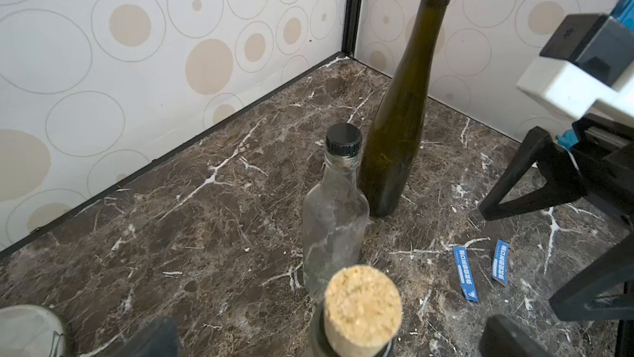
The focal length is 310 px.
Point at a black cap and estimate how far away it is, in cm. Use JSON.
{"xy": [343, 135], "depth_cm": 23.9}
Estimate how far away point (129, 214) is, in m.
0.485
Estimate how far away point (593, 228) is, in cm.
52.7
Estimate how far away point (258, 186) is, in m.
0.538
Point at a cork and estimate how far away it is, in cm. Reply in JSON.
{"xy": [361, 299], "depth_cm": 8.9}
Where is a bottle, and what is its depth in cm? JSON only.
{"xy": [334, 206], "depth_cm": 27.9}
